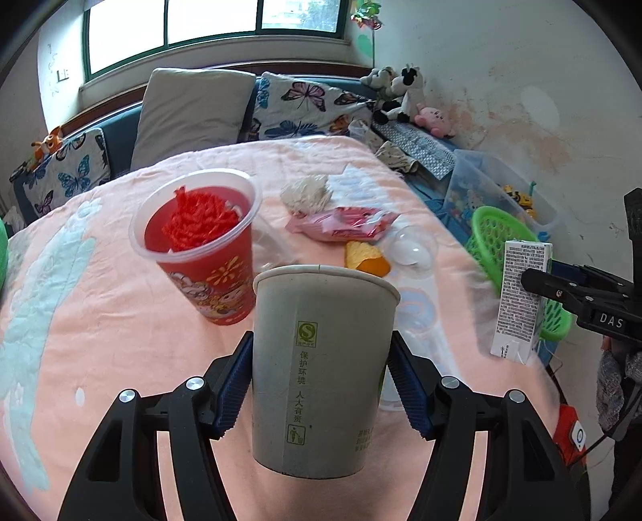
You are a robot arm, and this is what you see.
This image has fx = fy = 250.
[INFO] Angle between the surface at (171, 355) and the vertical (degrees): 90
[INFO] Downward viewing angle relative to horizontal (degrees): 49
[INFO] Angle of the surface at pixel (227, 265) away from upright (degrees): 6
